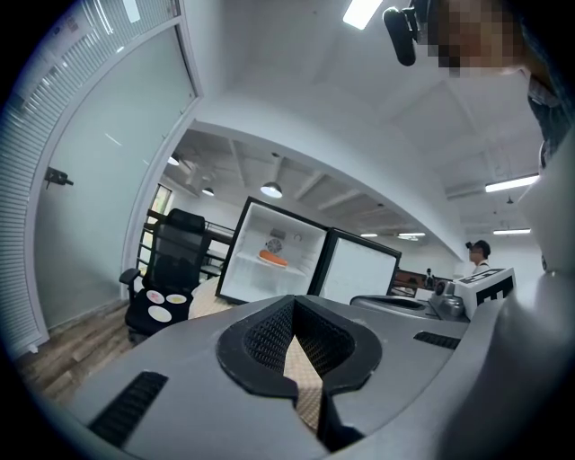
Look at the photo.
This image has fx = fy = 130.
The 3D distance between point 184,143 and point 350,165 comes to 415.3 cm.
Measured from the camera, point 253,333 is 6.1 cm away.
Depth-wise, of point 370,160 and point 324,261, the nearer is point 324,261.
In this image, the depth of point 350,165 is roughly 158.9 cm.
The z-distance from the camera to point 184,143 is 278.8 cm.
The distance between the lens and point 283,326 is 8.4 cm.
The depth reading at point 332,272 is 57.3 cm.
